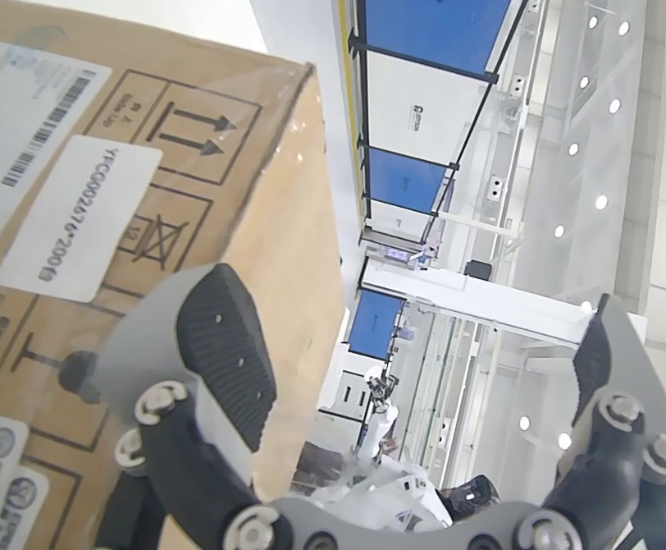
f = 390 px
Along the viewing direction, how far away is the spot at pixel column 493, row 395? A rough figure will do.
6.2 metres
What is the direct line distance between the spot at pixel column 452, row 144 and the spot at pixel column 385, row 281? A rough figure will do.
3.1 metres
nearer the camera? the box seen at column 258, row 188 or the spot at pixel column 179, row 415
The spot at pixel column 179, row 415
Compare the depth of the spot at pixel column 79, row 483 and the spot at pixel column 452, row 144. Which is farther?
The spot at pixel column 452, row 144
How far is the spot at pixel column 385, row 281 from where the picture was taken? A rough figure will do.
6.4 metres
Given the spot at pixel column 493, row 409 and the spot at pixel column 15, row 158, return the one closer to the camera.
The spot at pixel column 15, row 158
